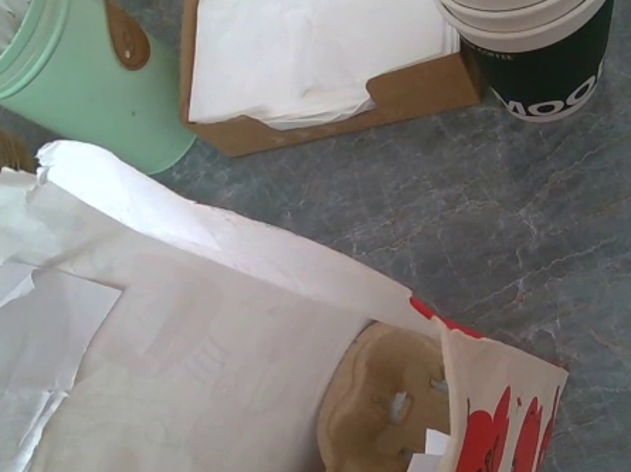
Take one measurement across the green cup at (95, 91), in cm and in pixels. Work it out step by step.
True size: about 15.2 cm
Opposite edges: (19, 29), (178, 160)
Size in the image = sqrt((178 - 19)^2 + (160 - 29)^2) = 206 px
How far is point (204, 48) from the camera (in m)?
0.413
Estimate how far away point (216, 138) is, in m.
0.414
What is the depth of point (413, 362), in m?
0.335
